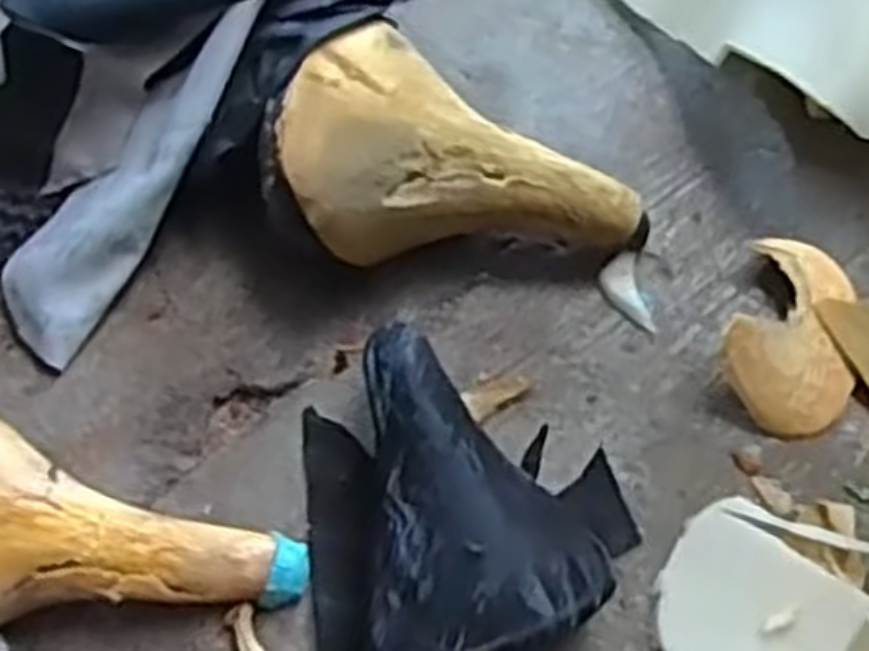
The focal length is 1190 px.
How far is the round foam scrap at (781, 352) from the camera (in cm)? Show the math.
Edges: (787, 238), (784, 439)
Real size: about 12.0 cm
Size in the image = sqrt((787 - 784)^2 + (439 - 238)^2) = 201 px
Distance = focal length * real size / size in the image = 1190 * 12.0 / 201 = 71.0 cm
